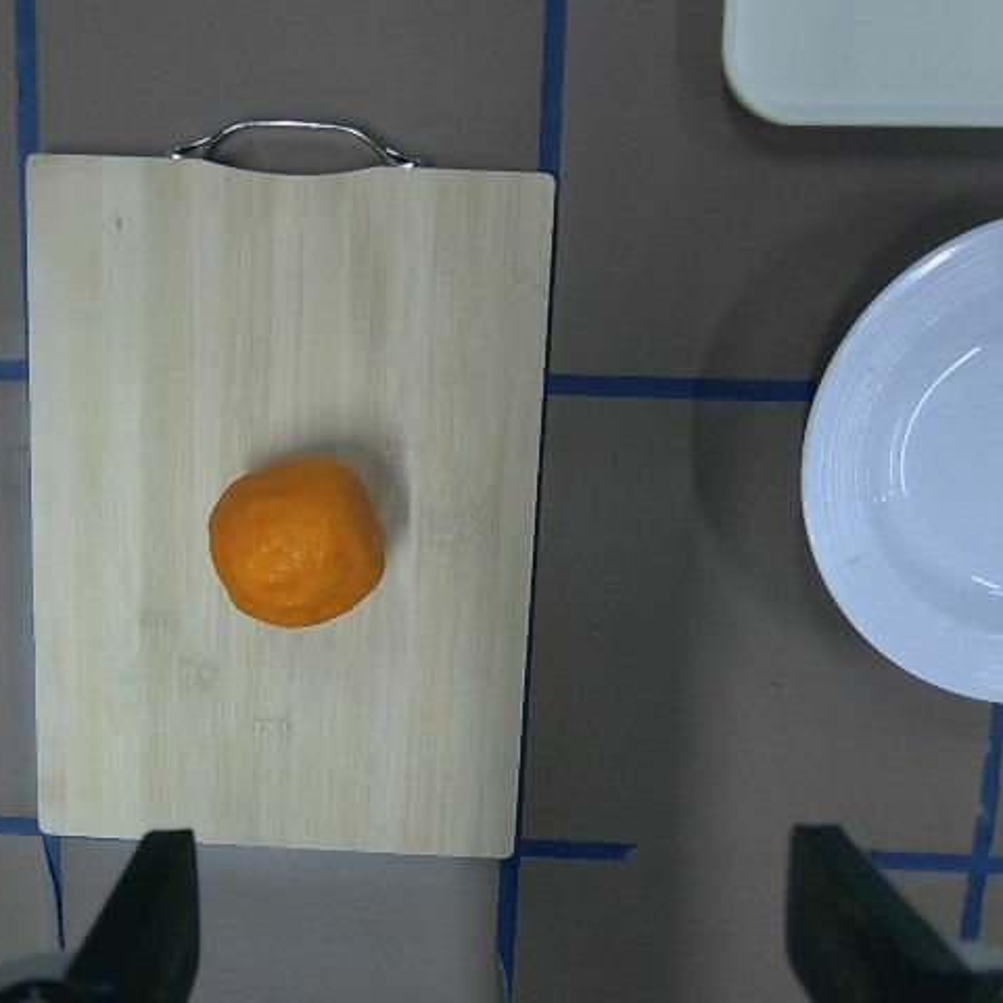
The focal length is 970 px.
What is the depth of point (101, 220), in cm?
45.2
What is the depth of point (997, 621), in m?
0.459
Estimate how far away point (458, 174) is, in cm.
44.4
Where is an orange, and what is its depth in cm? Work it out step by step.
Location: (293, 544)
Endpoints: (220, 581), (373, 504)
Span in pixels = sqrt((373 - 220)**2 + (581 - 504)**2) = 171 px
True span ~ 7.4 cm
Depth = focal length * true span / span in pixels = 970 * 7.4 / 171 = 42.0 cm
